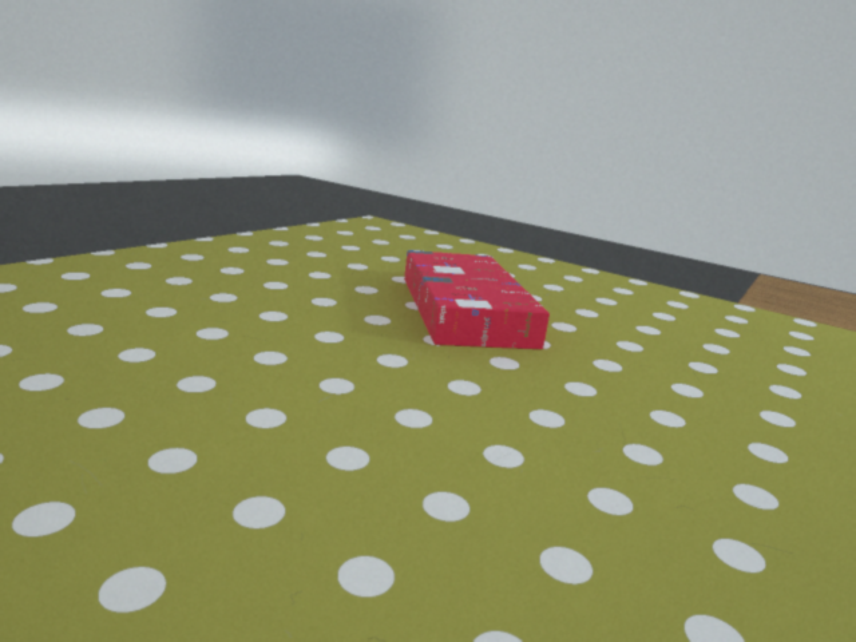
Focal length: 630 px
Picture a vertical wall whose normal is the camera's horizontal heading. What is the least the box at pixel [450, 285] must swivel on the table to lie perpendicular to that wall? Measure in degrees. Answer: About 12 deg
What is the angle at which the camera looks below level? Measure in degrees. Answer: About 19 deg
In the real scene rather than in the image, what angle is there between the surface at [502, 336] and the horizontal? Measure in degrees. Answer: About 90 deg
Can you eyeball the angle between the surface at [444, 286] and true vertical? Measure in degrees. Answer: About 90 deg
